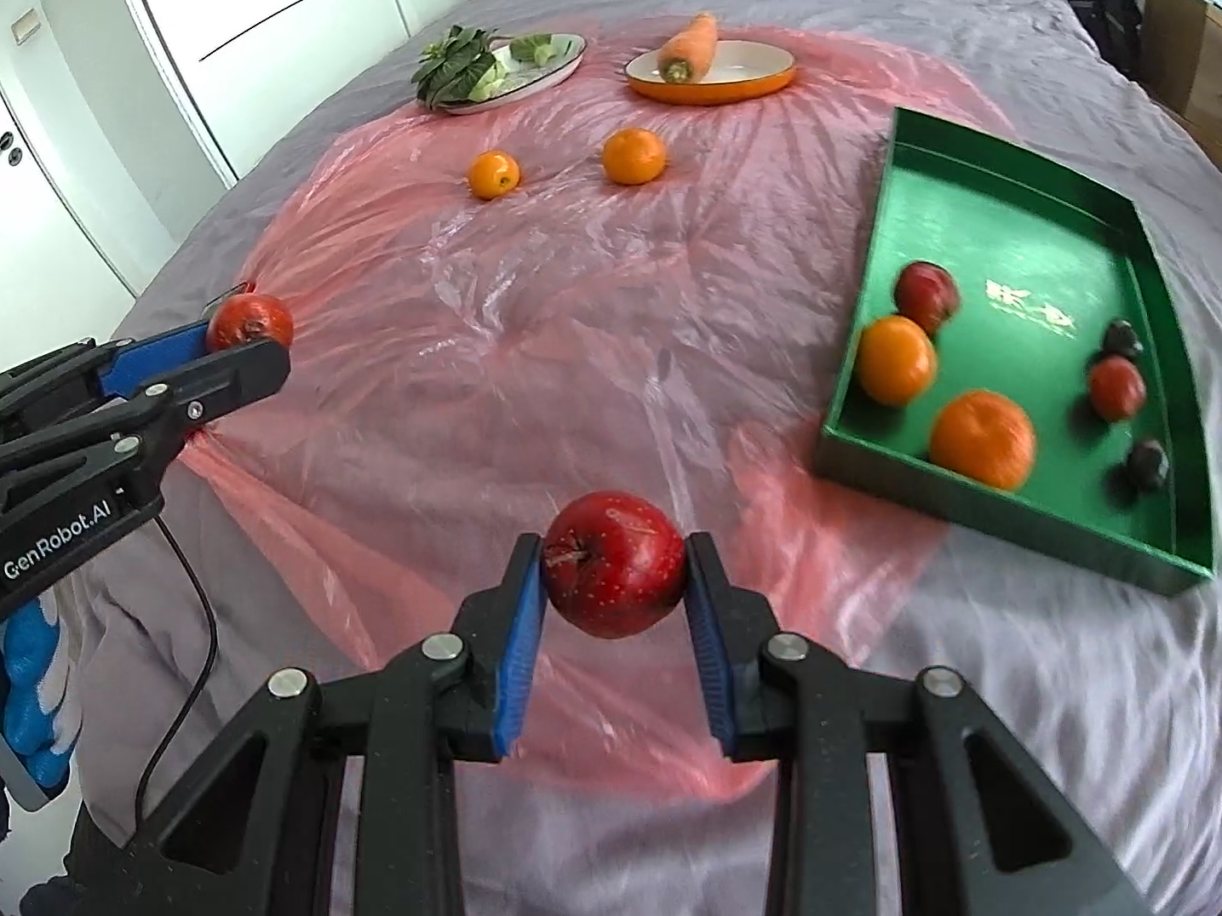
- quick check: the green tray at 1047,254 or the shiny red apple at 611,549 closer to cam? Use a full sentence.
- Looking at the green tray at 1047,254 and the shiny red apple at 611,549, the camera sits closer to the shiny red apple.
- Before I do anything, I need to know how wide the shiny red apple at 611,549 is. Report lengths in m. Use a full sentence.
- Width-wise, the shiny red apple at 611,549 comes in at 0.028 meters.
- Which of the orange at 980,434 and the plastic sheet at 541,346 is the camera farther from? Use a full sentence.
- Checking the orange at 980,434 against the plastic sheet at 541,346, the farther from the camera turns out to be the plastic sheet.
